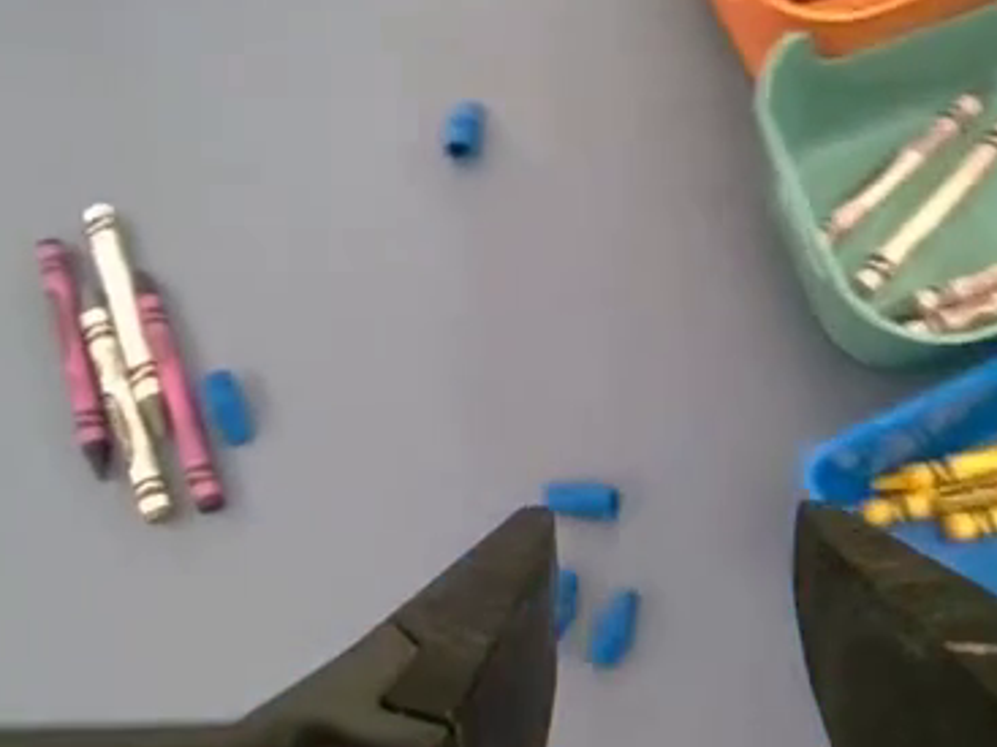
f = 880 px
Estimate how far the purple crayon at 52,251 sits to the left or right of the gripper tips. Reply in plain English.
About 202 mm left, I think.

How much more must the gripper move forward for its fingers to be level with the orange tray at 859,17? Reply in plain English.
Approx. 180 mm.

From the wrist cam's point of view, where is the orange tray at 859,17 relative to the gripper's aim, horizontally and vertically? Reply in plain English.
67 mm right and 72 mm up should do it.

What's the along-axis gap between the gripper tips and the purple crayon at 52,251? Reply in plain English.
Something like 217 mm.

